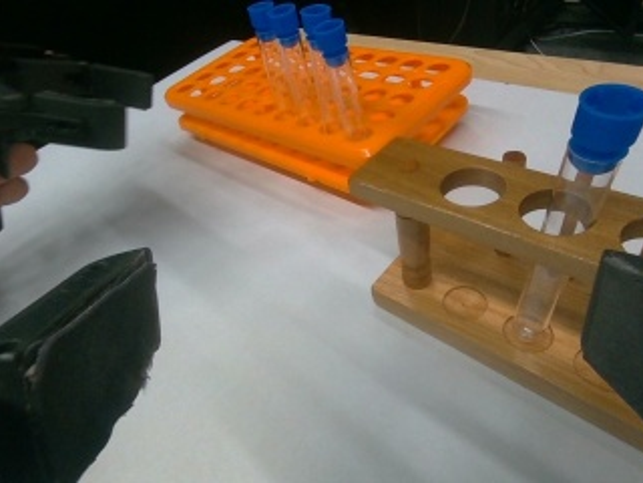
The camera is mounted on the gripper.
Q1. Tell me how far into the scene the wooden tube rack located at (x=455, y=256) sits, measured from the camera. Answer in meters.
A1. About 0.227 meters.

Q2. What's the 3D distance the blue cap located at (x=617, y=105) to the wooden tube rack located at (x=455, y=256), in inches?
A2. About 4.9 inches.

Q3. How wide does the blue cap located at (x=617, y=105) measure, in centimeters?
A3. About 1.5 centimeters.

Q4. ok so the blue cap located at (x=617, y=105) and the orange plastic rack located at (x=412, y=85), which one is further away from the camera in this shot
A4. The orange plastic rack.

